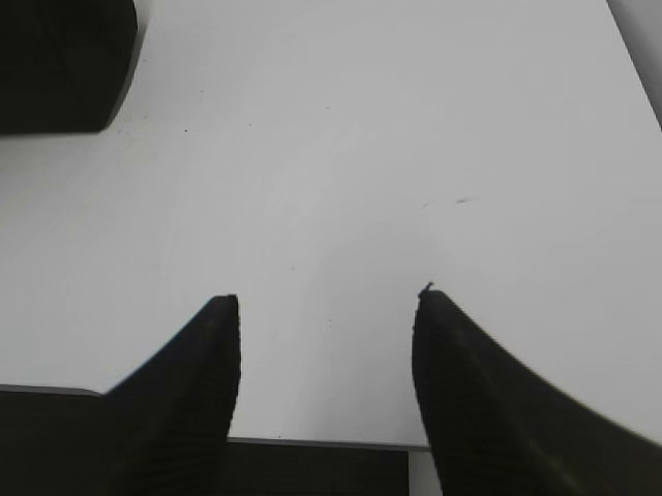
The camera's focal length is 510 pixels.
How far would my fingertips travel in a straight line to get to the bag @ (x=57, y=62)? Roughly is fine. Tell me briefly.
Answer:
Straight-line range from the fingertips to the bag @ (x=57, y=62): 36 cm.
